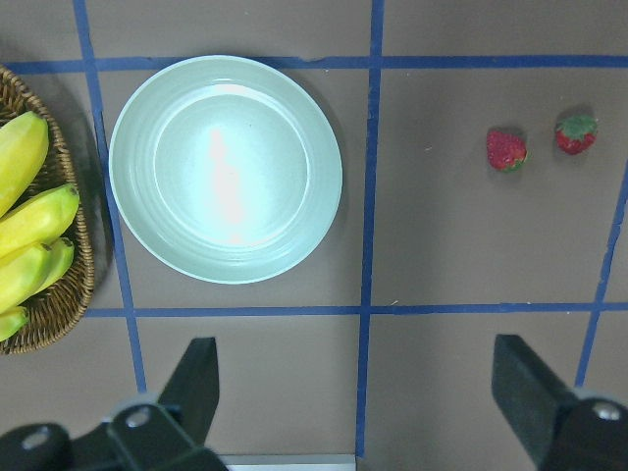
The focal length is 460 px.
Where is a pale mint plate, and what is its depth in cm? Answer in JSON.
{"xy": [226, 167], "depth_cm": 40.7}
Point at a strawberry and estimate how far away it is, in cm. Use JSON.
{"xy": [576, 131], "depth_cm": 38.1}
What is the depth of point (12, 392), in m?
0.498
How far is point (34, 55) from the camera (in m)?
0.378
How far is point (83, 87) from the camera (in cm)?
38.7
